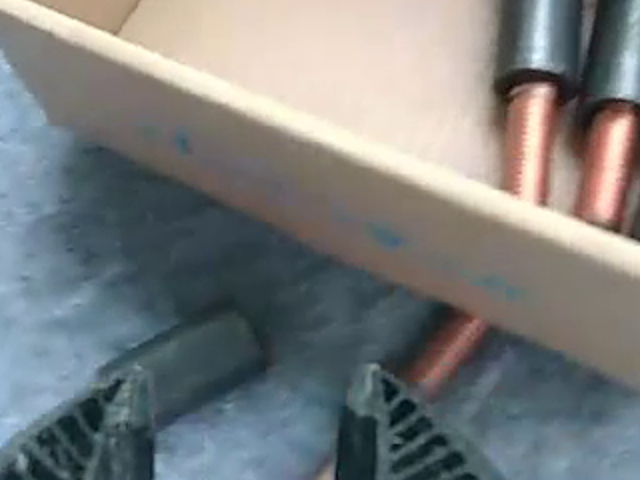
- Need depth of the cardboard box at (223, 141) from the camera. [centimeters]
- 17.2 centimeters.
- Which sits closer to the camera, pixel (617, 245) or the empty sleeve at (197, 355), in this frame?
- Pixel (617, 245).
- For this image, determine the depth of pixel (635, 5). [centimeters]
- 20.1 centimeters.
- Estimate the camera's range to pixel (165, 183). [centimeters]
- 21.8 centimeters.
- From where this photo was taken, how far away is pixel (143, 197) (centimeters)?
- 21.7 centimeters.
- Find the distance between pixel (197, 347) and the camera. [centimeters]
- 18.7 centimeters.
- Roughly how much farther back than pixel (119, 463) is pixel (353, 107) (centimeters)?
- 10.3 centimeters.
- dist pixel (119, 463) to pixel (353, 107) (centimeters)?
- 12.4 centimeters.
